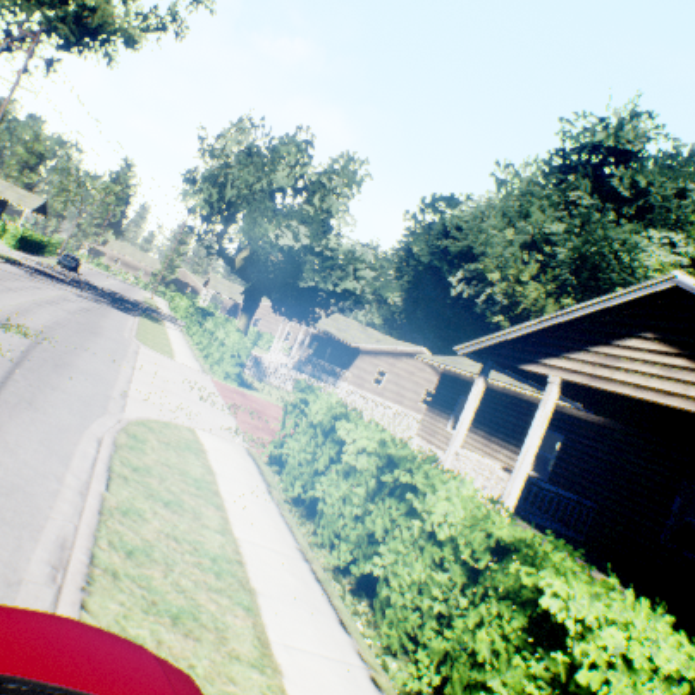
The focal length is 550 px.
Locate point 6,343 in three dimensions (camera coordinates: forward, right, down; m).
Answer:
(12.62, -8.43, -0.09)

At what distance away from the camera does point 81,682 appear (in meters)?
2.63

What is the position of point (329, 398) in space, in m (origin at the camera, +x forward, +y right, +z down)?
(11.67, -0.43, 1.02)

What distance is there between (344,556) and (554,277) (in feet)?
173

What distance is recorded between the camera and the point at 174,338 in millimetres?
31897

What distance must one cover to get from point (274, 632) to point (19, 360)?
361 inches

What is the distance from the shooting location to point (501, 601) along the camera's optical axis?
5.66 m

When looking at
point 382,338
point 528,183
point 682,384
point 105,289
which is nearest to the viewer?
point 682,384

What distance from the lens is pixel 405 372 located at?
2008 inches

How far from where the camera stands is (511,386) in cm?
2003

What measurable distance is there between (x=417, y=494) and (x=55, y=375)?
28.7 feet

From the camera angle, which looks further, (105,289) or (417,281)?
(417,281)

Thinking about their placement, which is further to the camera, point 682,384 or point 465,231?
point 465,231

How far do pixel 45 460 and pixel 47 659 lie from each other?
558 cm

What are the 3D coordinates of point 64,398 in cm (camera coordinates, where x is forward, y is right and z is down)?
(1057, -571, 102)

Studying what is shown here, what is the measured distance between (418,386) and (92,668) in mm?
49472

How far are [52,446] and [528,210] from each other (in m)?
59.8

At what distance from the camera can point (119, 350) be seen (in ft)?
63.0

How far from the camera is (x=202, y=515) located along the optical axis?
26.3 feet

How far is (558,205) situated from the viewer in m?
61.1

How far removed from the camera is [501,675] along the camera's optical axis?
214 inches

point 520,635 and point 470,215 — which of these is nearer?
point 520,635

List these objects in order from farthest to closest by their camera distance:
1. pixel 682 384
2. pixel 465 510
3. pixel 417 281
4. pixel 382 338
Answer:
pixel 417 281, pixel 382 338, pixel 682 384, pixel 465 510
